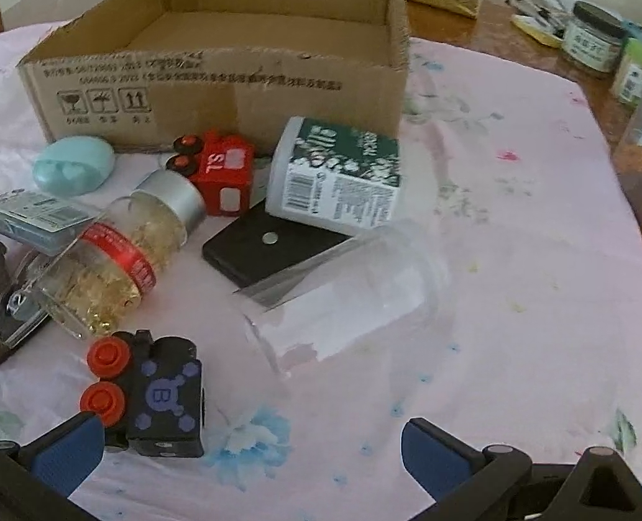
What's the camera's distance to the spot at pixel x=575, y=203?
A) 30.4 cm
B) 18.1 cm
A
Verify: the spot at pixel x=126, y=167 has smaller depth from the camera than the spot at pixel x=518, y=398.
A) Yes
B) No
B
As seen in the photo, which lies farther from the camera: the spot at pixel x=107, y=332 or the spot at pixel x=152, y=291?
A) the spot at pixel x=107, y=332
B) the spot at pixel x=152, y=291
B
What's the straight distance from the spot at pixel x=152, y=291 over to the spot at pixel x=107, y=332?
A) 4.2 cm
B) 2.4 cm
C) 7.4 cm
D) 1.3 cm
A
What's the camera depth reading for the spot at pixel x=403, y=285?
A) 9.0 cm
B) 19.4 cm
B
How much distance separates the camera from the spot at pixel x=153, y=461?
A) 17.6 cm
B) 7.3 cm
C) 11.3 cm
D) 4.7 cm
A
